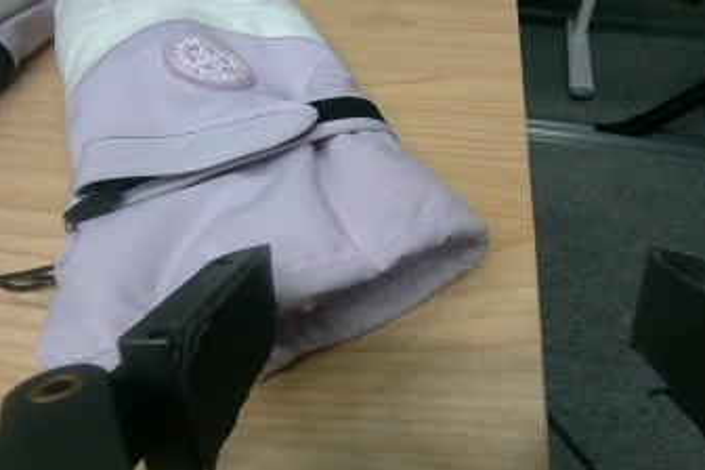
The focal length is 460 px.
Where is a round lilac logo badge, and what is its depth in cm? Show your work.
Pixel: (200, 61)
Opposite edges: (167, 50), (252, 79)
Span in pixels = sqrt((252 - 167)**2 + (79 - 50)**2) = 90 px
Physical span ~ 3.2 cm
Depth = focal length * physical span / span in pixels = 460 * 3.2 / 90 = 16.4 cm
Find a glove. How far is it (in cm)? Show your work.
Pixel: (238, 152)
Opposite edges: (74, 180), (453, 194)
Span in pixels = sqrt((453 - 74)**2 + (194 - 180)**2) = 379 px
Physical span ~ 10.8 cm
Depth = focal length * physical span / span in pixels = 460 * 10.8 / 379 = 13.1 cm
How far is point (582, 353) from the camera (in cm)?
80.2
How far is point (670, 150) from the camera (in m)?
1.177
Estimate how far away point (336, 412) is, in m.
0.117
